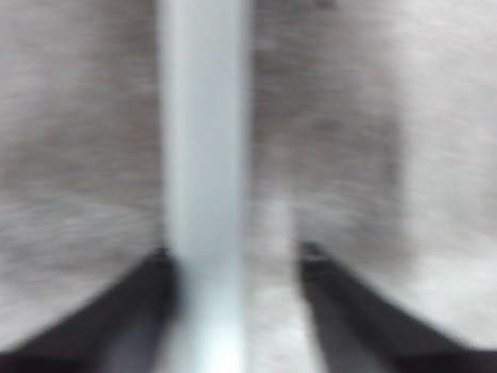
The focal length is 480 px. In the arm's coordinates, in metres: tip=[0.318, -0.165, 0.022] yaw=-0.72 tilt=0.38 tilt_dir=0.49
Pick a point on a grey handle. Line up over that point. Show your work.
Grey handle: at (203, 118)
Going straight down, the gripper lands at: (242, 278)
Error right in the image ≈ -0.010 m
Error up in the image ≈ 0.040 m
Image right, in the arm's axes = (cos(yaw), sin(yaw)) = (cos(-0.72), sin(-0.72)) = (0.752, -0.659)
Image up, in the arm's axes = (-sin(yaw), cos(yaw)) = (0.659, 0.752)
Move = error right × image right + error up × image up = -0.010 × (0.752, -0.659) + 0.040 × (0.659, 0.752) = (0.019, 0.037) m
Goal = tip + move = (0.318, -0.165) + (0.019, 0.037) = (0.337, -0.128) m
Distance to move = √(0.019² + 0.037²) = 0.042 m
Already lined up (within 0.02 m)? 0.042 ≥ 0.02, so no
